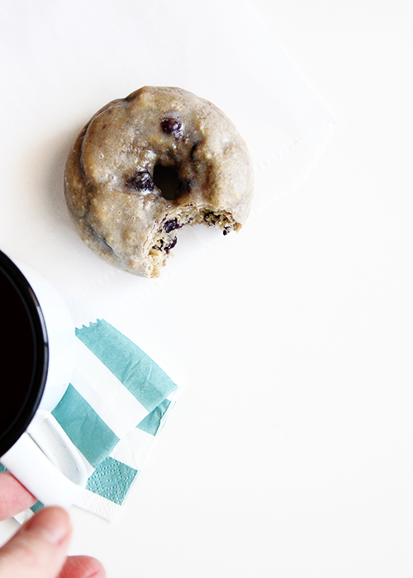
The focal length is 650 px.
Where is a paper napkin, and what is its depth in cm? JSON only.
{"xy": [111, 415], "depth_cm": 28.0}
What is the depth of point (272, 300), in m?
0.299
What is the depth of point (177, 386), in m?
0.282
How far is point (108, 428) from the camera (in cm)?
27.8
